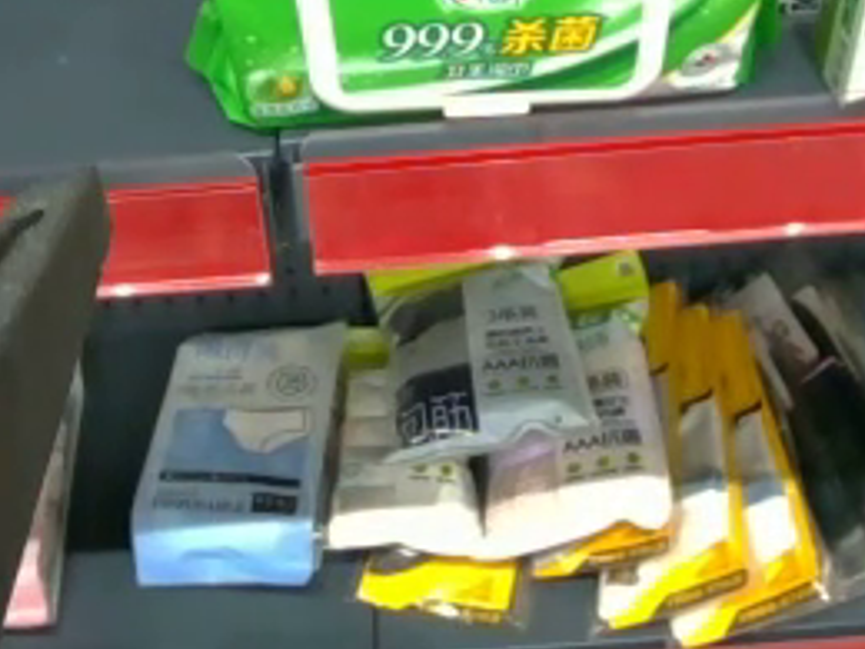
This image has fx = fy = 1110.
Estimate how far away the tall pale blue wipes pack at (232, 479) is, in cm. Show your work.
Real size ≈ 17.3 cm
Endpoints: (221, 583), (249, 335)
Size in pixels = √((249 - 221)² + (583 - 335)²) = 250 px
Distance from the camera = focal length × real size / size in pixels = 1110 × 17.3 / 250 = 76.8 cm
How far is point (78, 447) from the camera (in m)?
0.79
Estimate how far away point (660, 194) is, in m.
0.38
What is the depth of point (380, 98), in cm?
36.7
